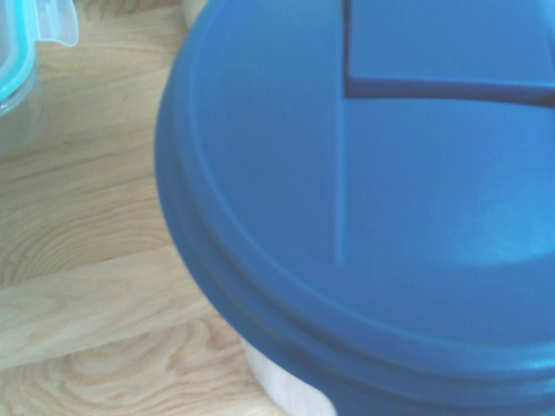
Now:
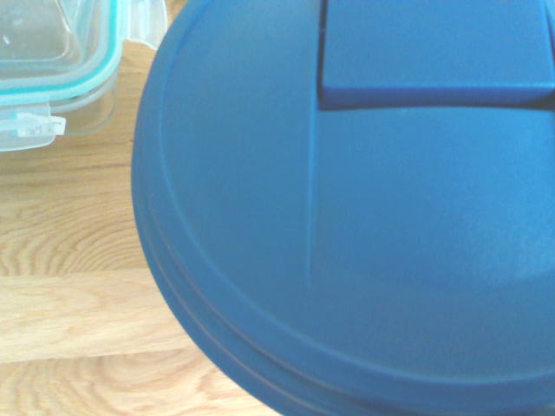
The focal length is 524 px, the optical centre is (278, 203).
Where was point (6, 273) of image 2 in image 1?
out of view
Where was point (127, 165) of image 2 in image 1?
[64, 166]
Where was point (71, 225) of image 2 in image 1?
[18, 235]
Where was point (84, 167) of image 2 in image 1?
[22, 177]
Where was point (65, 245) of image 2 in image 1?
[15, 255]
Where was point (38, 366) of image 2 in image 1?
[6, 375]
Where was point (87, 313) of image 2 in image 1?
[47, 316]
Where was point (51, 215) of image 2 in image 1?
out of view
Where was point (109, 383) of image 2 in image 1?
[80, 378]
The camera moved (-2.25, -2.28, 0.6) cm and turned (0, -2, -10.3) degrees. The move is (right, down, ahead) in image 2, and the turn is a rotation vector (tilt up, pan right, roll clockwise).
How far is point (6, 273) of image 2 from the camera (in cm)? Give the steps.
Same point in image 1: out of view, so can't triangulate
Depth ≈ 32.0 cm
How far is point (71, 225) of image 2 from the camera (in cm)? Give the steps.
Same point in image 1: (18, 235)
Lens distortion: small
Corrected for the turn = (18, 235) rotated by (0, 2, 10.3) degrees = (39, 190)
Shift in y = 190 − 225 = -35 px
Pixels from centre = 190 − 203 = -13 px
Depth = (focal length × move down − pixels from centre × move ahead) ÷ shift = (524 × (-2.28) − (-13) × 0.6) ÷ (-35) = (-1194.72 − (-7.8)) ÷ (-35) = -1186.92 ÷ (-35) = 33.9 cm
